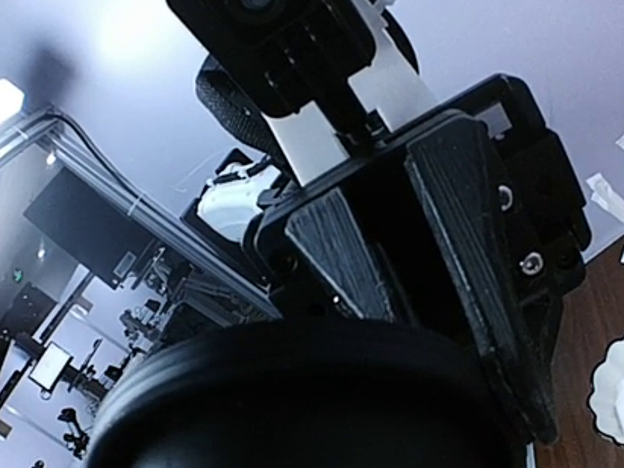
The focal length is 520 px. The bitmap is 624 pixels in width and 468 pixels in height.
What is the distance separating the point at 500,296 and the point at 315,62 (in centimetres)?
7.1

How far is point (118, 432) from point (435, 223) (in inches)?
2.97

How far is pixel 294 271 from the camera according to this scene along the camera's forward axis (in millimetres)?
153

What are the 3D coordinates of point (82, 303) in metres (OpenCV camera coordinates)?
(-1.704, 0.498, 3.534)

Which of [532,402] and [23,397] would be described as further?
[23,397]

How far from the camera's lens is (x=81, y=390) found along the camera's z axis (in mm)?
3179

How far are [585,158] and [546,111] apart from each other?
93 millimetres

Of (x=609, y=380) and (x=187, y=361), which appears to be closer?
(x=187, y=361)

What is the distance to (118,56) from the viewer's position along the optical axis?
642 mm

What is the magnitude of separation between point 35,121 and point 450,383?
75.2 centimetres

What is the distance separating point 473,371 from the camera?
80 mm

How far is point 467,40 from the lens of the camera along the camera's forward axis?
59.1 centimetres

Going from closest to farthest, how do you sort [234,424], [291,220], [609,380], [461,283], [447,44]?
[234,424]
[461,283]
[291,220]
[609,380]
[447,44]

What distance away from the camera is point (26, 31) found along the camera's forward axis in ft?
2.076

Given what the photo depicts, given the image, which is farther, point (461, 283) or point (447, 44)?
point (447, 44)

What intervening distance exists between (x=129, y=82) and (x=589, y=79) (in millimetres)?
616

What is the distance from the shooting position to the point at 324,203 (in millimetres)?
135

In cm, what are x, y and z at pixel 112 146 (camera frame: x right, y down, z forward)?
(-29.6, -13.4, 72.2)

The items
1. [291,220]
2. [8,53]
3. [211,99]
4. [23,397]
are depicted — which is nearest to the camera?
[291,220]

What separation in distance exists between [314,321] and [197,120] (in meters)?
0.648

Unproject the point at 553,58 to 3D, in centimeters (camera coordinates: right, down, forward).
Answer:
(30.5, -22.7, 58.0)

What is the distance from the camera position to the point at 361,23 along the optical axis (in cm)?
12.0

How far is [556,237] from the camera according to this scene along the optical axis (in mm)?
149
